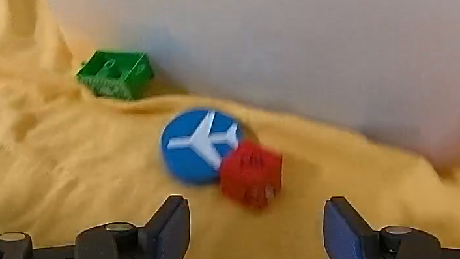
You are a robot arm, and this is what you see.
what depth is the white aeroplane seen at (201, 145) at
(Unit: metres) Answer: It's 0.22 m away.
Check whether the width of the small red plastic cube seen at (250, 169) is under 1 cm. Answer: No.
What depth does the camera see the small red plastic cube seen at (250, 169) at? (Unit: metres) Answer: That's 0.20 m.
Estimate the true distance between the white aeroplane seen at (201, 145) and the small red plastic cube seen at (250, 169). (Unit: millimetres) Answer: My estimate is 30 mm.
